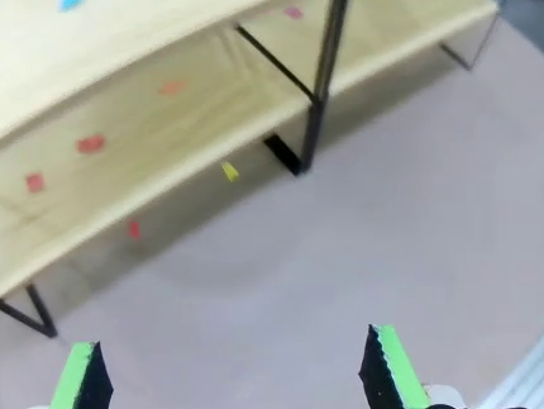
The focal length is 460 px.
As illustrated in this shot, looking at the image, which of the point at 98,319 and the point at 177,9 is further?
the point at 98,319

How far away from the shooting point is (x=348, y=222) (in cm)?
62.5

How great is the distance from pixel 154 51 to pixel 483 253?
529mm

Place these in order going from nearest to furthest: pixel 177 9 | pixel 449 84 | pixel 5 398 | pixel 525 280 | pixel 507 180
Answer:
pixel 177 9
pixel 5 398
pixel 525 280
pixel 507 180
pixel 449 84

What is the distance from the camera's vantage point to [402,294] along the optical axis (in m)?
0.58

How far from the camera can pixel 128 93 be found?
0.51 m

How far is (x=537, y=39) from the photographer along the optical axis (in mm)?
2122

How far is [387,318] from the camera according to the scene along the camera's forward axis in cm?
56.7

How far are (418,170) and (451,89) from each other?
0.20m

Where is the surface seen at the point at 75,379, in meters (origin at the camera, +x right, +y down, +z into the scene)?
(-0.052, 0.046, 0.108)

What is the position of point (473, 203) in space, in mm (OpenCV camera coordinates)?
(306, -5, 652)

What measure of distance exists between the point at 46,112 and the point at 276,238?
0.38 metres

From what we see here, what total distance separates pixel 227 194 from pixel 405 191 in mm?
258

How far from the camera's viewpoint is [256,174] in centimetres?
65.2

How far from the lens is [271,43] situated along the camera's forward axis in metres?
0.56

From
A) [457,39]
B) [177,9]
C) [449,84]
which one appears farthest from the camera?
[457,39]

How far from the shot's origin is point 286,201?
634 millimetres

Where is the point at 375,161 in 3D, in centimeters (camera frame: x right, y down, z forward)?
(15.4, -6.5, 67.4)

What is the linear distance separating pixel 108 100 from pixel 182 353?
0.32 metres

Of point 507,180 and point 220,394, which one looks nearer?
point 220,394

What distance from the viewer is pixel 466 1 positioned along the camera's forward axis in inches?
24.96

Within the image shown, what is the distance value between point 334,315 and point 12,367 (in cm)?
42.6

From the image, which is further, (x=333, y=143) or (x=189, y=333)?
(x=333, y=143)
